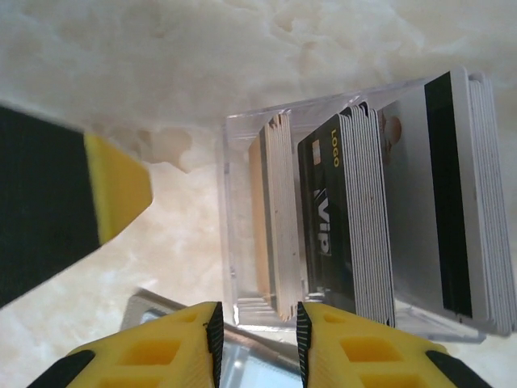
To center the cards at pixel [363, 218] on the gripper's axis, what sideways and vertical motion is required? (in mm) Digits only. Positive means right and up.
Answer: [39, 14]
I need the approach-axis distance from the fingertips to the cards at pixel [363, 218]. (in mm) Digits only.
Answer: 35
